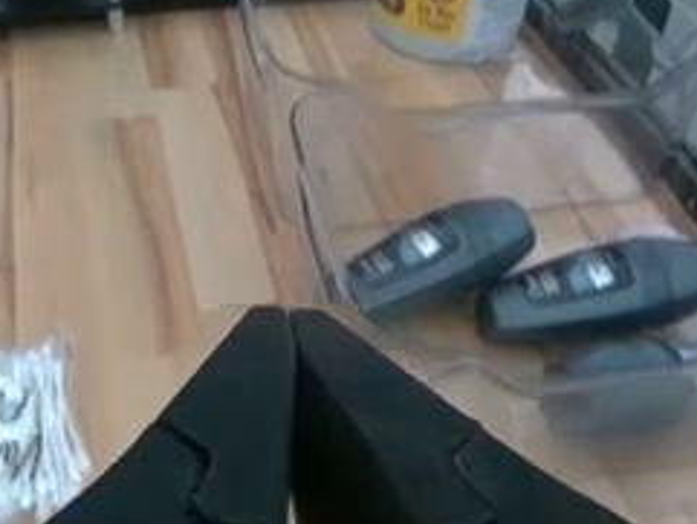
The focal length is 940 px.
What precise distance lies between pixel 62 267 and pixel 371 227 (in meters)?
0.175

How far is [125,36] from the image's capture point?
66.3 centimetres

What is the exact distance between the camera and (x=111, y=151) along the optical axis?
56.6 cm

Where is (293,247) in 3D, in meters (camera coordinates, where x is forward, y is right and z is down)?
(0.521, -0.032, -0.009)

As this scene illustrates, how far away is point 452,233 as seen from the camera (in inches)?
18.75

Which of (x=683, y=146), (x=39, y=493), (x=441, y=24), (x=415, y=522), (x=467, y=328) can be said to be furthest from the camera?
(x=441, y=24)

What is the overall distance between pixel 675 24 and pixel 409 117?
0.168 meters

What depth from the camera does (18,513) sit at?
1.216ft

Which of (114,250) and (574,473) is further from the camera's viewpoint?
(114,250)

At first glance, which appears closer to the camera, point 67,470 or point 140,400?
point 67,470

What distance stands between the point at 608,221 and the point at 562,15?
204 millimetres

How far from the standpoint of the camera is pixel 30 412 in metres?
0.392

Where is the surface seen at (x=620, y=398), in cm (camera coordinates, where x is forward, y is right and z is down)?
(41.8, 11.1, 5.6)

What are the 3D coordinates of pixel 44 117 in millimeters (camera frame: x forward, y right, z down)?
(584, -198, -94)

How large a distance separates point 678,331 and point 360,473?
0.458 m

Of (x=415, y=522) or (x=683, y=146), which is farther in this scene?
(x=683, y=146)

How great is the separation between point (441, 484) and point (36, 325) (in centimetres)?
42.6

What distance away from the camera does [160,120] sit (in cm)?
59.3

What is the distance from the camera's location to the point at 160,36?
2.188 feet

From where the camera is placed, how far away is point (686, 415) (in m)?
0.447

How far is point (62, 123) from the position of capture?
22.86 inches

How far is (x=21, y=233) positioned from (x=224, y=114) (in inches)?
6.45

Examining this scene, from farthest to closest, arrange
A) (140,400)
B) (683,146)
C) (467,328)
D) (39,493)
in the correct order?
(683,146)
(467,328)
(140,400)
(39,493)
